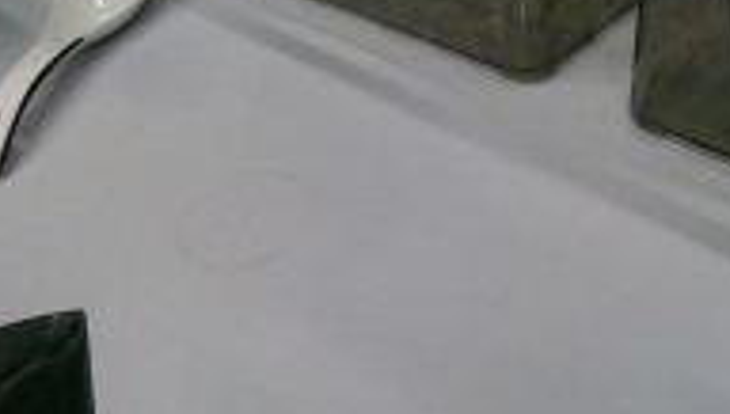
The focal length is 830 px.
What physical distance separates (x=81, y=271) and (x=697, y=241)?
0.162 meters

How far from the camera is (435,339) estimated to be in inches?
7.54

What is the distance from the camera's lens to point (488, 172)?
0.762 ft

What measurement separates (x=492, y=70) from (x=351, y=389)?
128 millimetres

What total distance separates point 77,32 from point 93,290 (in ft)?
0.449

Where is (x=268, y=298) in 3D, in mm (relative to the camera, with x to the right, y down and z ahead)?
(-24, 23, 210)

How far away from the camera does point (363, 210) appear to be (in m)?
0.229

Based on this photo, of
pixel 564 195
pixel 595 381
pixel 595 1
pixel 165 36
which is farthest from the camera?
pixel 165 36

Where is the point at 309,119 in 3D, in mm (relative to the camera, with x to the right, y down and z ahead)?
(-17, -27, 266)

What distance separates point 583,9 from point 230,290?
0.139 meters

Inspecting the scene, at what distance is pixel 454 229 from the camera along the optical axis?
218 millimetres

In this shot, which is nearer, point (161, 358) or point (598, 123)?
point (161, 358)

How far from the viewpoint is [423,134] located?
0.251m

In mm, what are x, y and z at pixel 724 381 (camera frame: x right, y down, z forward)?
(76, 37, 170)

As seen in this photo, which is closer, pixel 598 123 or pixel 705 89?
pixel 705 89

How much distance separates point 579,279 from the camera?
19.8cm

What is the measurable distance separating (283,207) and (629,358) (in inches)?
4.15

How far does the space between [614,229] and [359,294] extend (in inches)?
2.63

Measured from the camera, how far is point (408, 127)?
25.4cm

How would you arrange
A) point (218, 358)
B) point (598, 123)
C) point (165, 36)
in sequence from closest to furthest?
1. point (218, 358)
2. point (598, 123)
3. point (165, 36)

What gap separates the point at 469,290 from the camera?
0.201 m

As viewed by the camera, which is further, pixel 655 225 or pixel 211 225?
pixel 211 225

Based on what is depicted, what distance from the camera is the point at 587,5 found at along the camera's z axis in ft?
0.853
